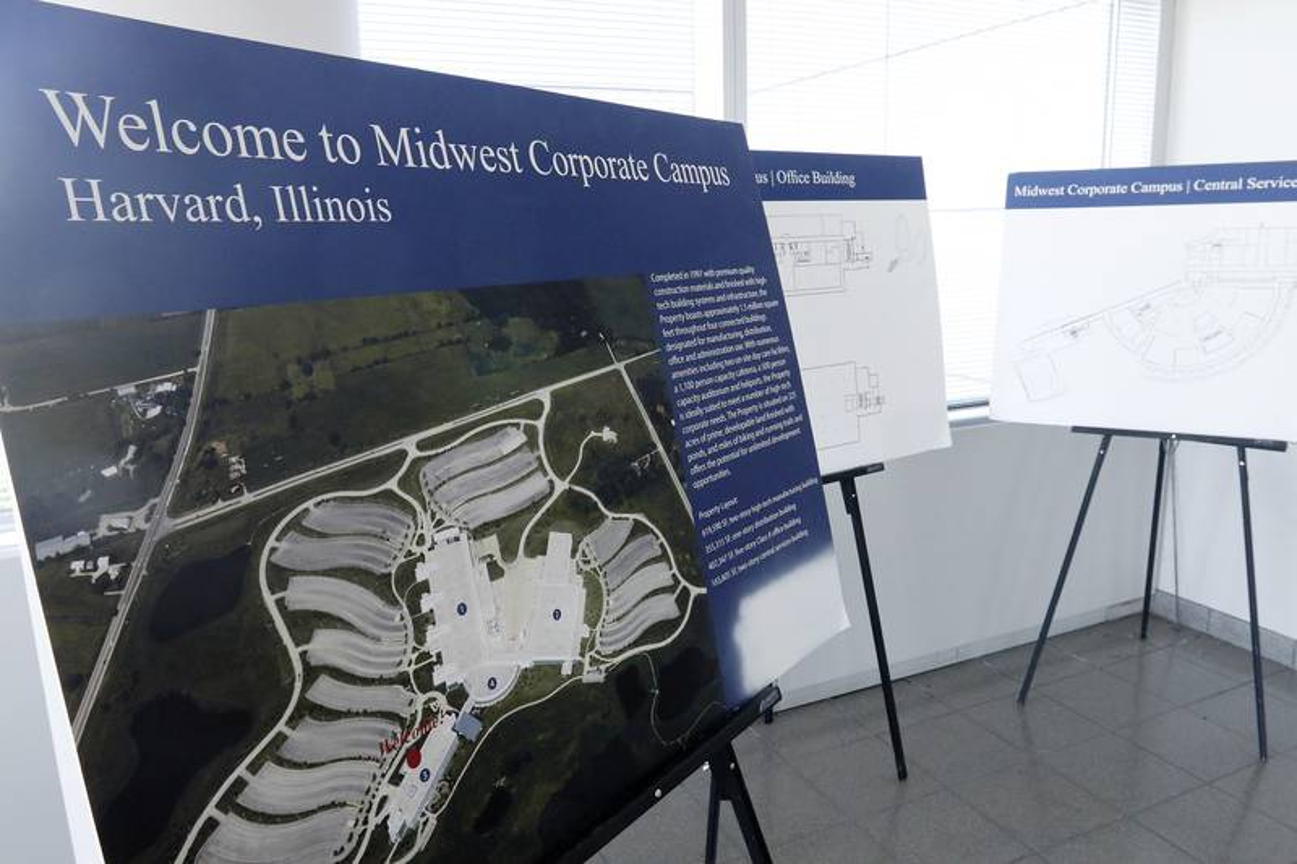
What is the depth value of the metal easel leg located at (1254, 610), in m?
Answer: 2.89m
